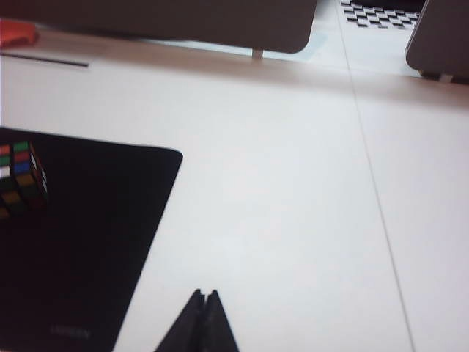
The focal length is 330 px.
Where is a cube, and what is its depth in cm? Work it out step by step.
Pixel: (23, 181)
Endpoints: (24, 141), (24, 212)
Span in pixels = 212 − 141 = 71 px
Actual span ≈ 8.1 cm
Distance = focal length × actual span ÷ span in pixels = 330 × 8.1 ÷ 71 = 37.6 cm
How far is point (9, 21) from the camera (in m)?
0.736
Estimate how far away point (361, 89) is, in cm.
66.8
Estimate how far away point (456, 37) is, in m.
0.641
